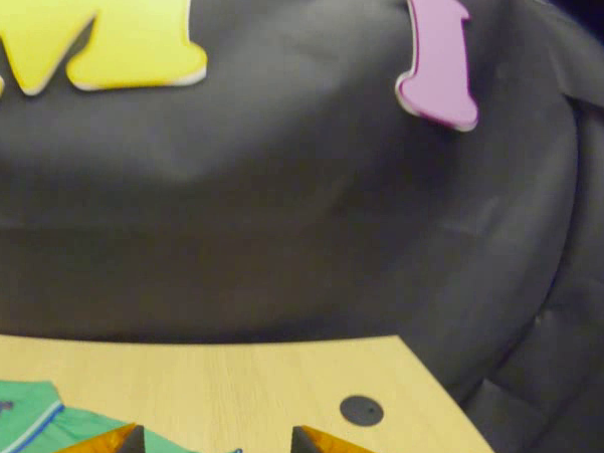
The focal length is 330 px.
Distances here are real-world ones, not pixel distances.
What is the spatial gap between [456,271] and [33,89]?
622 mm

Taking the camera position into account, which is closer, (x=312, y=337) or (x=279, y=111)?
(x=279, y=111)

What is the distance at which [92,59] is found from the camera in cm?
24.6

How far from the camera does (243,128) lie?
1.037ft

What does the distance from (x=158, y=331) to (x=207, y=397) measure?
13.0 cm

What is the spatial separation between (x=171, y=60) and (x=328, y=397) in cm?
44.7

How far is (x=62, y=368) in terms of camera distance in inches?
10.52

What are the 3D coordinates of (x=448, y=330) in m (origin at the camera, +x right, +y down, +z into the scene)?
(0.274, 0.191, 0.512)

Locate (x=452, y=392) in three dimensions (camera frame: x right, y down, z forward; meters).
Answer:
(0.389, 0.405, 0.616)

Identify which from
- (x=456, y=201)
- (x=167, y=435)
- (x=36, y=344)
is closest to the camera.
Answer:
(x=167, y=435)

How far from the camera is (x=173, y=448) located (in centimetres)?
20.6

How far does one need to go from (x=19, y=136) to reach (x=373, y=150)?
1.288ft

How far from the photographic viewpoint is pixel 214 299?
1.221 ft

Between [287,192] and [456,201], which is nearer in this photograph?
[287,192]

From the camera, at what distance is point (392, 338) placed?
473 mm

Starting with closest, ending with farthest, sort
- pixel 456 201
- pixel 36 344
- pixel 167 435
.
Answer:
pixel 167 435, pixel 36 344, pixel 456 201

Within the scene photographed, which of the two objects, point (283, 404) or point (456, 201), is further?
point (456, 201)

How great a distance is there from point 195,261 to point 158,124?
178mm

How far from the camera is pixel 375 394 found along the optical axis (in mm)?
336

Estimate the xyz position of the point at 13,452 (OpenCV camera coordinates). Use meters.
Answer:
(-0.250, 0.224, 0.128)

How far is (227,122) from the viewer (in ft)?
1.02

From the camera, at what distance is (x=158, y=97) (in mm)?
281

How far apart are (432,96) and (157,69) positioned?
1.052 feet
